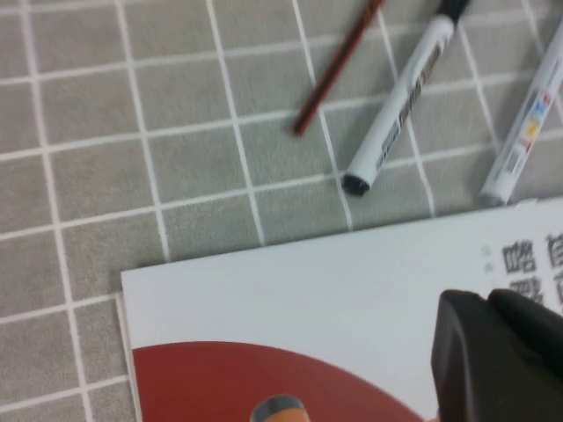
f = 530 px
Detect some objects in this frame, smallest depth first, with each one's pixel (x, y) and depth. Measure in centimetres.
- red and white book: [343, 325], 26.9 cm
- white marker: [367, 163], 27.6 cm
- dark red pencil: [302, 122], 28.5 cm
- white marker: [500, 183], 29.1 cm

